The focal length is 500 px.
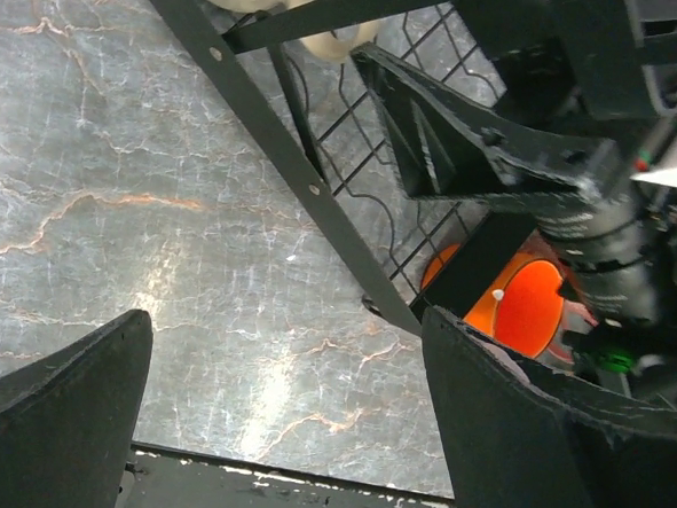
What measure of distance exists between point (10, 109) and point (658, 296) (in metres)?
0.35

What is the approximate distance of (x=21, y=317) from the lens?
0.898ft

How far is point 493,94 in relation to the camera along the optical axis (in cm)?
41.9

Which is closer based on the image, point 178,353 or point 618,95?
point 618,95

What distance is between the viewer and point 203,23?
0.777ft

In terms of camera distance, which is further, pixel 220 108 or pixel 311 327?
pixel 311 327

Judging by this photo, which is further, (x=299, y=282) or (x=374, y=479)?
(x=374, y=479)

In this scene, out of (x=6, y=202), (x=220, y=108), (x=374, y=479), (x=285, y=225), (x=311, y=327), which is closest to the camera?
(x=6, y=202)

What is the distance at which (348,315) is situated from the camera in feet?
1.35

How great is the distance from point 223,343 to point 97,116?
174 mm

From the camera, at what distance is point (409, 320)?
362mm

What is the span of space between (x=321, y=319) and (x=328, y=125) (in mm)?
152

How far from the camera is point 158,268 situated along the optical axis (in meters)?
0.32

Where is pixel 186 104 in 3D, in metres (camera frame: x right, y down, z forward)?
(-0.096, -0.094, 0.303)

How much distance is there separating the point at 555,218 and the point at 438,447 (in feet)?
1.14

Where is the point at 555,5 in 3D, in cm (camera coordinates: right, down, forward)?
(5.1, -5.9, 12.2)

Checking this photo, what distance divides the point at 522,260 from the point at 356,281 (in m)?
0.13

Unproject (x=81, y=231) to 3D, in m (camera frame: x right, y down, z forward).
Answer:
(-0.154, -0.014, 0.284)

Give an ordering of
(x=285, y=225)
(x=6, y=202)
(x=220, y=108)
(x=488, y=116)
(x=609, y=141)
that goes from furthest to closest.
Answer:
1. (x=285, y=225)
2. (x=220, y=108)
3. (x=6, y=202)
4. (x=488, y=116)
5. (x=609, y=141)

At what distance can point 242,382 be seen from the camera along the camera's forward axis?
36.9 centimetres

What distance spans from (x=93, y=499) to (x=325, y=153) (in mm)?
272

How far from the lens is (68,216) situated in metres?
0.28

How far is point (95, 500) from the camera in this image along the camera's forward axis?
0.328 ft
